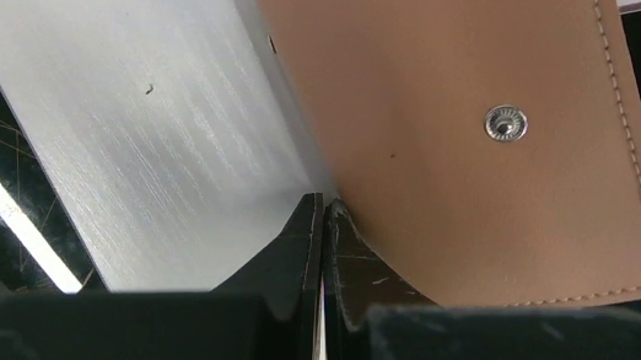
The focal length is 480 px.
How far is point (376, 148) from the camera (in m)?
0.122
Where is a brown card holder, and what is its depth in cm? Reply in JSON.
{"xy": [461, 4], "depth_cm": 10.2}
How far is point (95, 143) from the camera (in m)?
0.135
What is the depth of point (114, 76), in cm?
13.3
